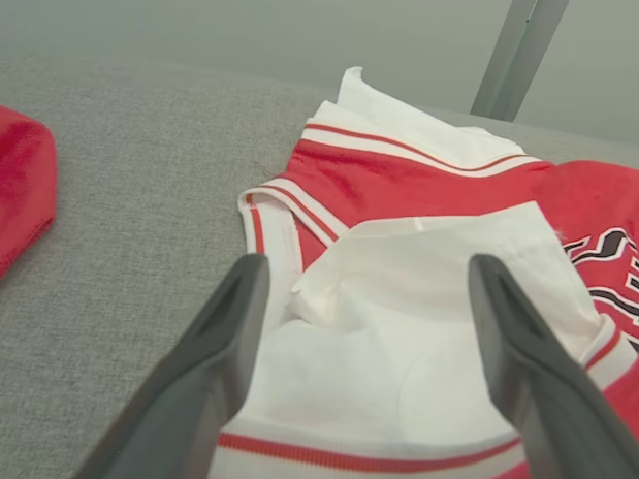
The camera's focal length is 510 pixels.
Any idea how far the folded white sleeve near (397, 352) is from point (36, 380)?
121 mm
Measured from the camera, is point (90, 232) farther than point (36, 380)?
yes
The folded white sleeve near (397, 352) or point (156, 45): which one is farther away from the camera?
point (156, 45)
